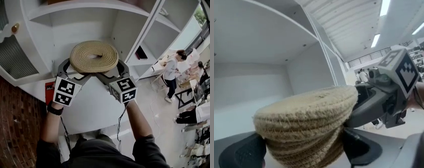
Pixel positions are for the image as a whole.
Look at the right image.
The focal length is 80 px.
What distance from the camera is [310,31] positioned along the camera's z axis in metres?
0.324

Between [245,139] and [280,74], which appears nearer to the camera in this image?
[245,139]

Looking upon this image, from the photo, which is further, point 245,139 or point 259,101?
point 259,101

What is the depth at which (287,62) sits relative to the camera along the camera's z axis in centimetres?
39.2

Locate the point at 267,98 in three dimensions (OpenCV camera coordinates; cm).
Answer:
(-22.5, 5.9, 28.2)

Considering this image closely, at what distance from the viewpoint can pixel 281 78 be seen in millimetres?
379

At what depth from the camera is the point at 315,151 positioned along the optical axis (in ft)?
0.238

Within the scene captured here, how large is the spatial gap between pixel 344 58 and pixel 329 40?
446.4cm

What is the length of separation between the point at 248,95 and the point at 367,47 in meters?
4.880

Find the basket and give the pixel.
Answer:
[307, 124]

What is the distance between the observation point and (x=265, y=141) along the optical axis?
0.042 meters

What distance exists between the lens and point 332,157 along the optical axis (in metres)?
0.084

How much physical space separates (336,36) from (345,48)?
53.85 inches

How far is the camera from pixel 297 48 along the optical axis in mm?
323

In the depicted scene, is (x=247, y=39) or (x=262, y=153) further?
(x=247, y=39)

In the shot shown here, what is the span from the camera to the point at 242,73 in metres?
0.214

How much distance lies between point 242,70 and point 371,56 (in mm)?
5527

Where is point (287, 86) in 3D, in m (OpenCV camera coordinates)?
(-0.176, 0.010, 0.399)
